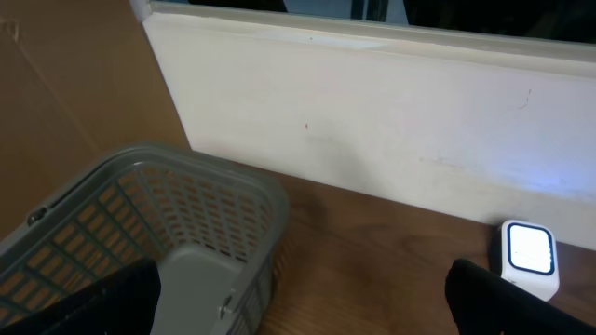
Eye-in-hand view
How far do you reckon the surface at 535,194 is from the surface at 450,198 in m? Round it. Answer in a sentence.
The direct distance between the surface at 535,194 and the surface at 450,198 works out to 0.15 m.
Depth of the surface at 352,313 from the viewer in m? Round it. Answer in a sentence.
From the viewpoint of this photo, the surface at 352,313 is 0.55 m away.
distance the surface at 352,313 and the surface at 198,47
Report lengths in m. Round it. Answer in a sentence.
The segment joining the surface at 352,313 and the surface at 198,47 has a length of 0.59 m.
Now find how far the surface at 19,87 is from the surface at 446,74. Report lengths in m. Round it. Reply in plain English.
Straight-line distance, the surface at 446,74 to the surface at 19,87: 0.65 m.
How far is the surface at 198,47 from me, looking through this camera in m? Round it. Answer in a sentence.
The surface at 198,47 lies at roughly 0.61 m from the camera.
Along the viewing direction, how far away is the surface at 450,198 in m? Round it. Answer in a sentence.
The estimated depth of the surface at 450,198 from the camera is 0.65 m.
